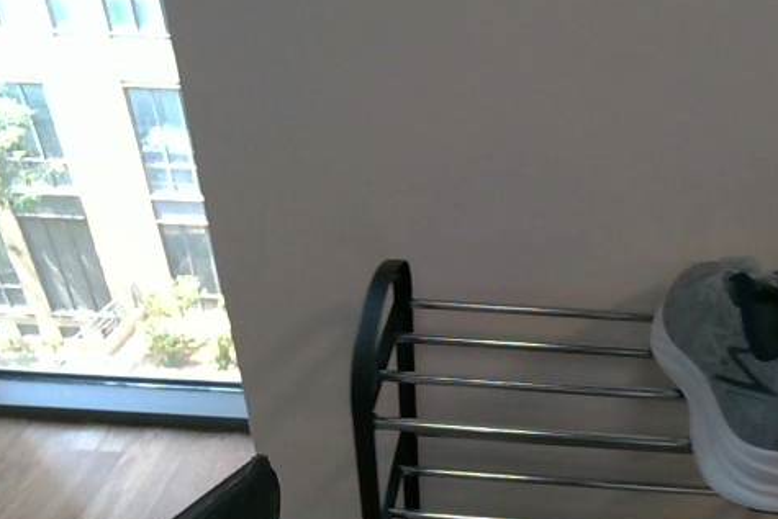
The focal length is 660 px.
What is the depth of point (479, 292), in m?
0.582
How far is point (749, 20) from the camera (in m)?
0.458
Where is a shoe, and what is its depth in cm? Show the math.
Pixel: (739, 338)
Endpoints: (724, 496), (767, 276)
Apparent size = √((767 − 724)² + (496 − 276)²) = 224 px
Actual size ≈ 13.8 cm
Distance = focal length × actual size / apparent size = 660 × 13.8 / 224 = 40.7 cm
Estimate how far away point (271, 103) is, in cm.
51.1
